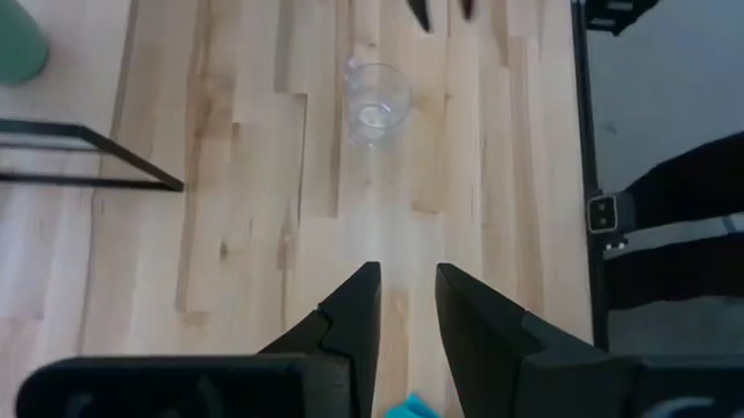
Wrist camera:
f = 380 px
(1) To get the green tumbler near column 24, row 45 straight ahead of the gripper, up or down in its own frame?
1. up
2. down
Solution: 1
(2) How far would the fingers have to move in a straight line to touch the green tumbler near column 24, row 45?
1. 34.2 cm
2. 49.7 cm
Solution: 1
